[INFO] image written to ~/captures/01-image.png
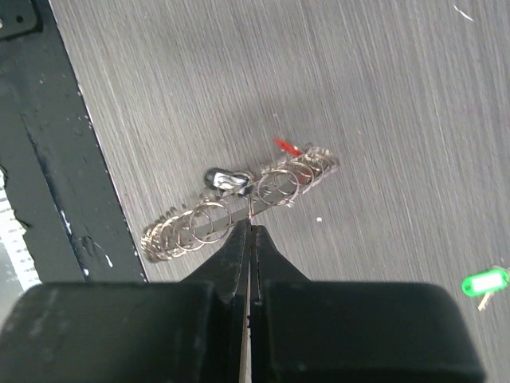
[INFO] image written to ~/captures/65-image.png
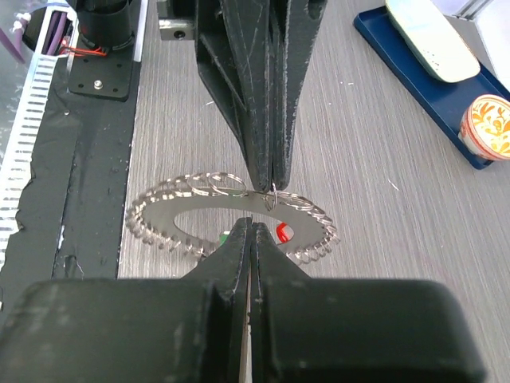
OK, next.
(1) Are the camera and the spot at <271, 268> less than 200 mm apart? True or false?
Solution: true
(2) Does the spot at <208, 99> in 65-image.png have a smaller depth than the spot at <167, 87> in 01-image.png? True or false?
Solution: false
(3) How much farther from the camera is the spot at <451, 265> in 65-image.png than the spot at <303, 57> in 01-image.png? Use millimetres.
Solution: 145 mm
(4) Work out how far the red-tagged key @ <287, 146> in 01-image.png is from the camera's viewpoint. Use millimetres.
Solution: around 304 mm
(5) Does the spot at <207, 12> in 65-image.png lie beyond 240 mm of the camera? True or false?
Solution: false
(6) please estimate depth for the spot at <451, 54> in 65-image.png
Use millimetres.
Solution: around 596 mm
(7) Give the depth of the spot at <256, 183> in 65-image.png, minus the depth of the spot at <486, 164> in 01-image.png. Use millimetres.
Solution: -164 mm
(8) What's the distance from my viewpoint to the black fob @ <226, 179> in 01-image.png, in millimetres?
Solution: around 310 mm
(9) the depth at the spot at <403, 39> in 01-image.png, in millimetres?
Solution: around 295 mm
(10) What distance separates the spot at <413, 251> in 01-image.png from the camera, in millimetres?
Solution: around 327 mm
